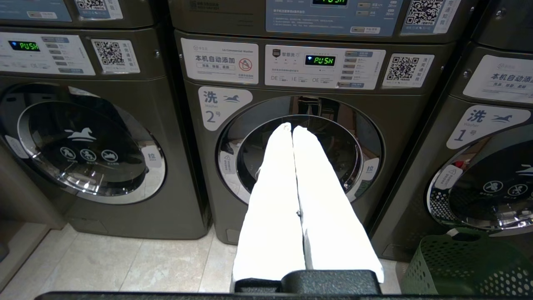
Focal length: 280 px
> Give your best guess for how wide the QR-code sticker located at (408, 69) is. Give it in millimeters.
104mm
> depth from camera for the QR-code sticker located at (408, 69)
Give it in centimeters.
66cm
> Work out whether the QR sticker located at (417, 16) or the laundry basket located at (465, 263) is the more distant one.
the laundry basket
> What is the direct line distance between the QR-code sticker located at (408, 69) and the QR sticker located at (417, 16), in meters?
0.12m
